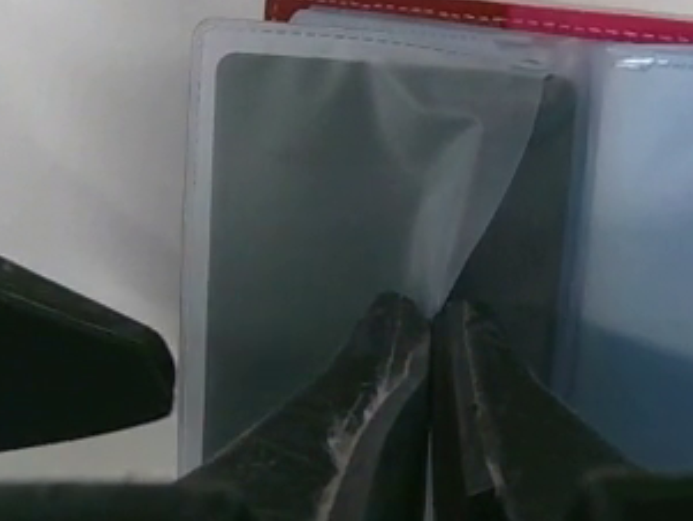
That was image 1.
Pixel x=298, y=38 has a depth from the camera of 144mm.
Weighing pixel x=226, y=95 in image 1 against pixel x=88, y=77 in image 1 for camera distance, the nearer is pixel x=226, y=95 in image 1.
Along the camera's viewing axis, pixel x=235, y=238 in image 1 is 149mm out.
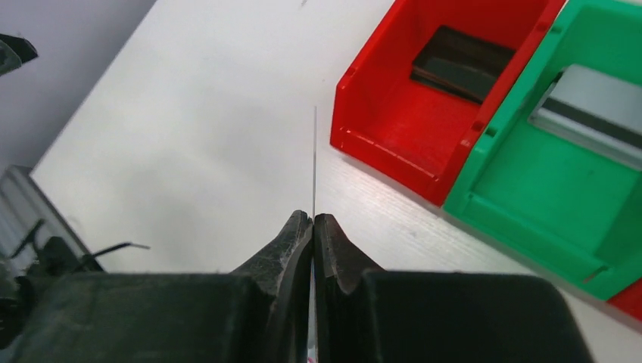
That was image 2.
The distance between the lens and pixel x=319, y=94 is 374mm.
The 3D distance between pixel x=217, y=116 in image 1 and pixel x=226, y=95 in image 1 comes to 3mm.
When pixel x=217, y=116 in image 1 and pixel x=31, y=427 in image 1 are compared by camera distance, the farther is pixel x=31, y=427 in image 1.
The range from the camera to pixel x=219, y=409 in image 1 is 156mm.
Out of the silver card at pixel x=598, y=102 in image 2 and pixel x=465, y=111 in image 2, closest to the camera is the silver card at pixel x=598, y=102 in image 2.
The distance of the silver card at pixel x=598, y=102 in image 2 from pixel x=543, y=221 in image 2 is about 102mm.
